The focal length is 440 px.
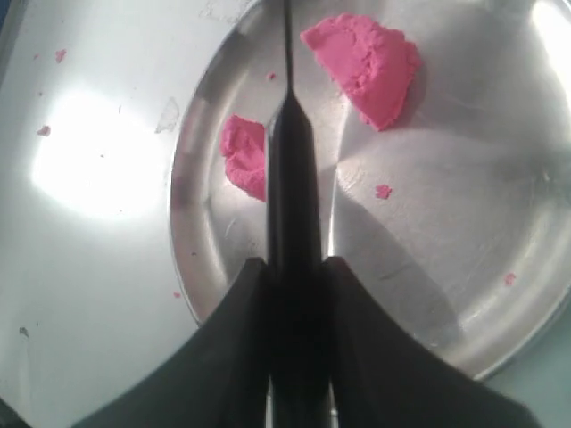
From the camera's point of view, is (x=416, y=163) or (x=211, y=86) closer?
(x=416, y=163)

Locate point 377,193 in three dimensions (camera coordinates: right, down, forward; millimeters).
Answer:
(50, -1, 236)

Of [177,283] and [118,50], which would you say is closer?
[177,283]

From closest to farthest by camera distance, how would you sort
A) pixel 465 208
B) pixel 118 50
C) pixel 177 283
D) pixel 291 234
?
pixel 291 234 → pixel 465 208 → pixel 177 283 → pixel 118 50

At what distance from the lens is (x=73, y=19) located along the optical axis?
0.514 meters

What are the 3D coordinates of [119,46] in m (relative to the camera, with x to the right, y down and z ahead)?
(-0.161, -0.145, 0.435)

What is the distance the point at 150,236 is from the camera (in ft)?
1.098

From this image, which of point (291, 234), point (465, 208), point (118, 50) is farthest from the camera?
point (118, 50)

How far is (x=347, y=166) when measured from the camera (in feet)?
0.823

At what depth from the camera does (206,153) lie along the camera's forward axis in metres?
0.318

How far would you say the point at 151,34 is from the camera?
41.0 cm

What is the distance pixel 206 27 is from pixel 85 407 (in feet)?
1.011

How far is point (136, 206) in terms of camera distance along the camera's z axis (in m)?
0.354

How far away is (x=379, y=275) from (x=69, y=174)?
33.0 centimetres

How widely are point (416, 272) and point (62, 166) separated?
0.365m

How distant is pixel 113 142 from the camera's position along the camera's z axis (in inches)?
15.63

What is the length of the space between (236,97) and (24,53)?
40.6 centimetres

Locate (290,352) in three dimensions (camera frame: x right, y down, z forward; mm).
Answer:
(1, 38, 107)

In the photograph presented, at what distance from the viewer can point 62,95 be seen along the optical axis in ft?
1.567

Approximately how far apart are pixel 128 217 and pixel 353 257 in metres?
0.203

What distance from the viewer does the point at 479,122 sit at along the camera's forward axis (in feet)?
0.710

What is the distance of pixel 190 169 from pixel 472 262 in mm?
198

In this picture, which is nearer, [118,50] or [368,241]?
[368,241]
